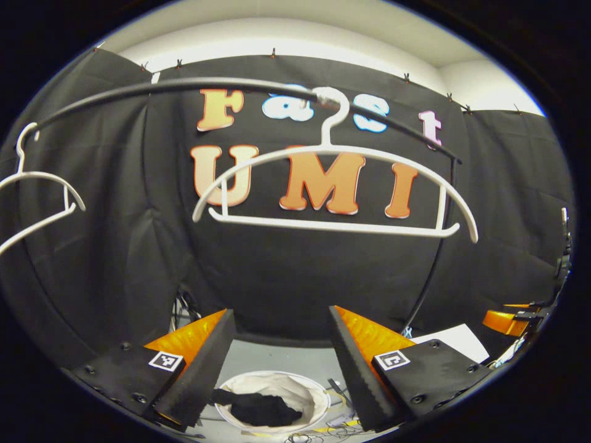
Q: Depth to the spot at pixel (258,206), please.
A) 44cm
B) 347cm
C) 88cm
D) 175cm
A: C
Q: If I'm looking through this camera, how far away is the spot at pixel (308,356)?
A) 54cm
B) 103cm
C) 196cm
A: B
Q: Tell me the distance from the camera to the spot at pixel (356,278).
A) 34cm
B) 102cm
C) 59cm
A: B
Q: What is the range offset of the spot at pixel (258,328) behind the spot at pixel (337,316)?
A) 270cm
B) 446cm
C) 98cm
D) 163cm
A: C
